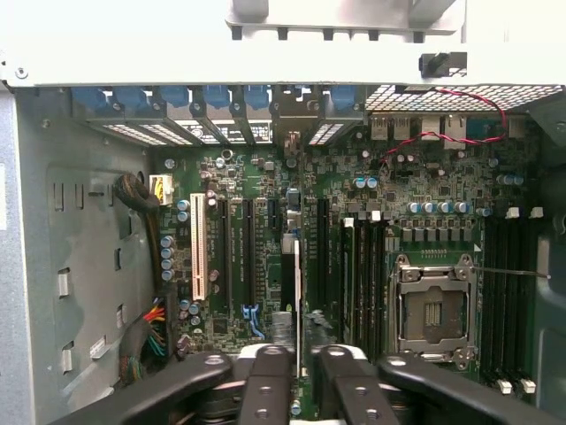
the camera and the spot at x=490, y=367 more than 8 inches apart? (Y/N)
Y
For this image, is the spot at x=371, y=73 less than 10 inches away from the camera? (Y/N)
Y
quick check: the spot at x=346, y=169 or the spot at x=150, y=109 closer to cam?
The spot at x=150, y=109
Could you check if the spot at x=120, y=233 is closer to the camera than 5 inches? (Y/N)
N
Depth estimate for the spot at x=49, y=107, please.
~6 inches
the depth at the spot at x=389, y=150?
~11 inches
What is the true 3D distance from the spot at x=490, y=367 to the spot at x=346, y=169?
~8 inches
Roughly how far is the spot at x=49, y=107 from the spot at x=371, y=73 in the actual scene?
~6 inches
